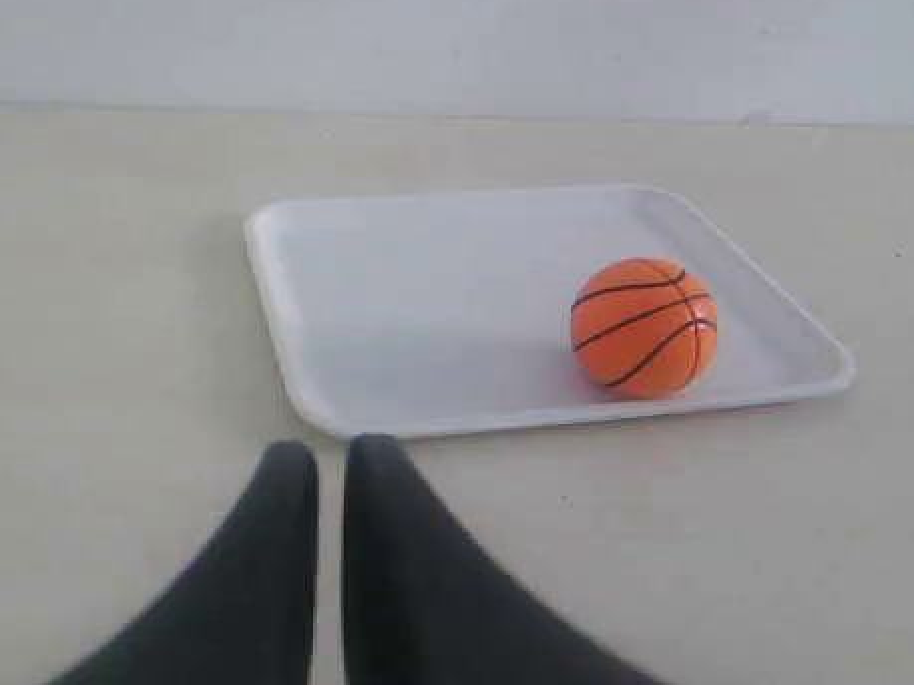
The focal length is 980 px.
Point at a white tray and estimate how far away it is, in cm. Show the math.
Location: (435, 299)
Edge pixels: (268, 323), (793, 296)
Span in the image = √((793 − 268)² + (323 − 296)²) = 526 px
True span ≈ 26.1 cm
Depth = focal length × true span / span in the image = 980 × 26.1 / 526 = 48.6 cm
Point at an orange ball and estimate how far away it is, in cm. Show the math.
Location: (644, 327)
Edge pixels: (570, 328), (715, 328)
Span in the image = 715 − 570 = 145 px
True span ≈ 5.8 cm
Depth = focal length × true span / span in the image = 980 × 5.8 / 145 = 39.2 cm
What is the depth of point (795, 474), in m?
0.40
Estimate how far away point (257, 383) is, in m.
0.43
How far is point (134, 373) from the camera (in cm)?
42.8
